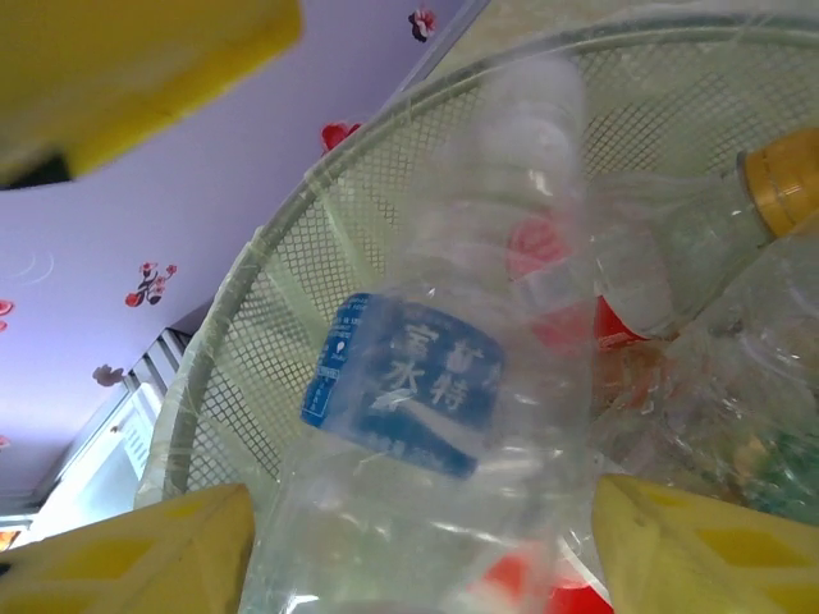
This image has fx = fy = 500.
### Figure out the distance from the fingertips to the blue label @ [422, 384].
The blue label @ [422, 384] is located 5.4 cm from the end effector's fingertips.

